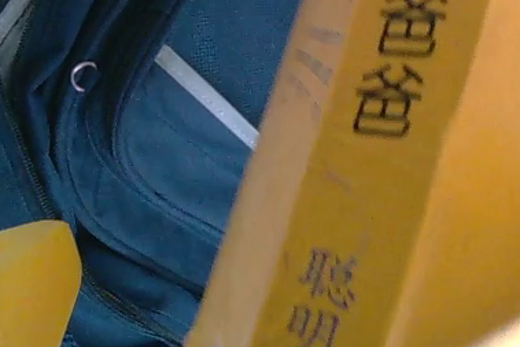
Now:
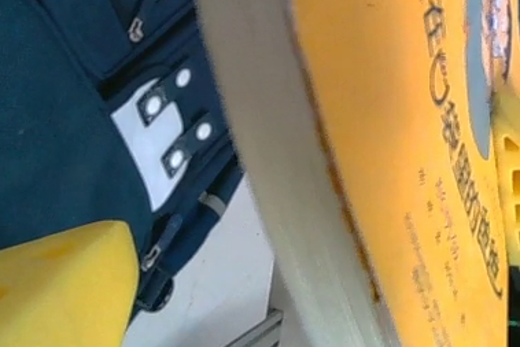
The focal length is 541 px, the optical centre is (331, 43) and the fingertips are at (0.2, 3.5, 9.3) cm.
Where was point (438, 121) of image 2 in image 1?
out of view
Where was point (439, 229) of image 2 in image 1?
out of view
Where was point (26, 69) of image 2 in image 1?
out of view
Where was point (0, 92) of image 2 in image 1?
[260, 14]
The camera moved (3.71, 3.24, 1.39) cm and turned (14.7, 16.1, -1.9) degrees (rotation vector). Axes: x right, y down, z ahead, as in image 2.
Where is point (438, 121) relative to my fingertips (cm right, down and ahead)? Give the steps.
Match in image 1: out of view, so can't triangulate
Depth ≈ 11.2 cm
Right of the camera = (x − centre x) × depth ÷ focal length = (438 − 331) × 11.2 ÷ 541 = 2.2 cm
Down from the camera = (y − centre y) × depth ÷ focal length = (121 − 43) × 11.2 ÷ 541 = 1.6 cm
Offset = (right, down, depth) − fingertips = (2.2, 1.6, 11.2) − (0.2, 3.5, 9.3) = (2.0, -1.9, 1.9) cm
If I closed now, would that point be between the fingertips? no
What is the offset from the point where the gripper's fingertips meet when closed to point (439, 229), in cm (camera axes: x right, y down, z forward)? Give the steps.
Match in image 1: out of view, so can't triangulate
Depth ≈ 11.1 cm
Right of the camera = (x − centre x) × depth ÷ focal length = (439 − 331) × 11.1 ÷ 541 = 2.2 cm
Down from the camera = (y − centre y) × depth ÷ focal length = (229 − 43) × 11.1 ÷ 541 = 3.8 cm
Offset = (right, down, depth) − fingertips = (2.2, 3.8, 11.1) − (0.2, 3.5, 9.3) = (2.0, 0.3, 1.8) cm
If I closed now, would that point be between the fingertips? maybe
